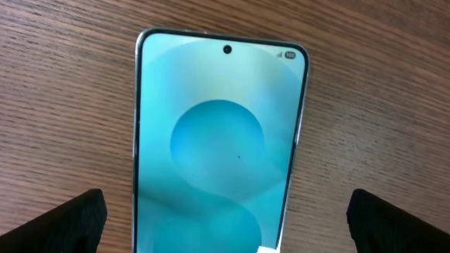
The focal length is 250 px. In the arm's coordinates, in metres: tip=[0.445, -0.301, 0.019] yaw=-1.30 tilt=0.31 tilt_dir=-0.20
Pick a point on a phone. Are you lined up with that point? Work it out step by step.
Phone: pixel (221, 83)
Going straight down, the gripper lands at: (221, 180)
Error right in the image ≈ 0.000 m
Error up in the image ≈ 0.044 m
Image right, in the arm's axes = (cos(yaw), sin(yaw)) = (cos(-1.30), sin(-1.30)) = (0.267, -0.964)
Image up, in the arm's axes = (-sin(yaw), cos(yaw)) = (0.964, 0.267)
Move = error right * image right + error up * image up = 0.000 * (0.267, -0.964) + 0.044 * (0.964, 0.267) = (0.042, 0.012) m
Goal = tip + move = (0.445, -0.301) + (0.042, 0.012) = (0.487, -0.289) m
Distance to move = sqrt(0.042^2 + 0.012^2) = 0.044 m
Lined up (within 0.02 m)? 0.044 >= 0.02, so no
